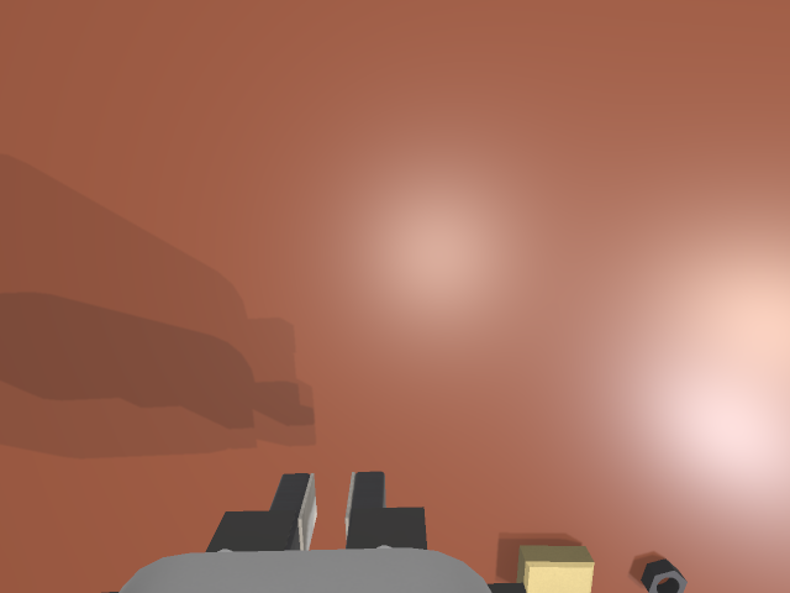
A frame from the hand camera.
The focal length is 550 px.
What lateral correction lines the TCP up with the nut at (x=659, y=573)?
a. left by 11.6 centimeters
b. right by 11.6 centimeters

b. right by 11.6 centimeters

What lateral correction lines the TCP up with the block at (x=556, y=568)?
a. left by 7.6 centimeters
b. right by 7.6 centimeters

b. right by 7.6 centimeters

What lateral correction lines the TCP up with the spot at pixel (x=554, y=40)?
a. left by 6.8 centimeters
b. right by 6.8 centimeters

b. right by 6.8 centimeters

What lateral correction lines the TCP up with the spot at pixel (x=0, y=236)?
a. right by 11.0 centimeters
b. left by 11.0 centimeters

b. left by 11.0 centimeters

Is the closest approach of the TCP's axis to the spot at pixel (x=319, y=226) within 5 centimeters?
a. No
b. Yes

a. No

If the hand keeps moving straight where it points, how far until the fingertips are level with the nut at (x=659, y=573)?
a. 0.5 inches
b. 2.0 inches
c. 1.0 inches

c. 1.0 inches

